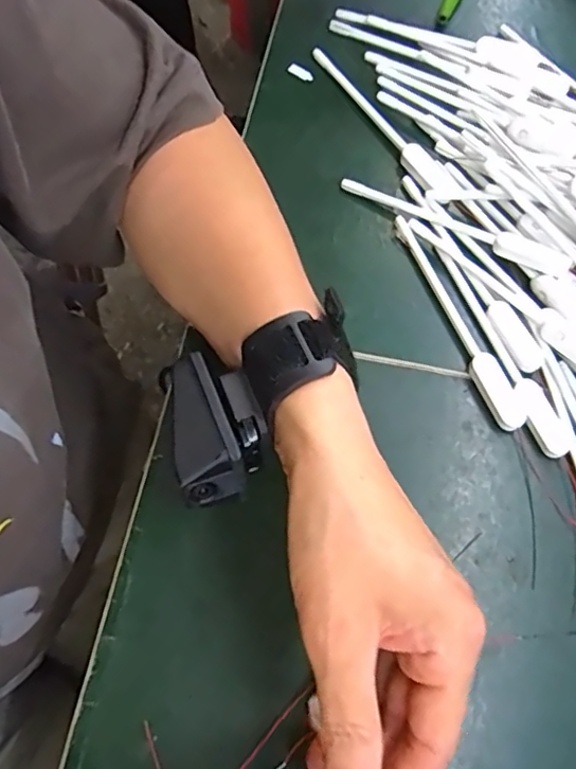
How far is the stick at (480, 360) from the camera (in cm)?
34.9
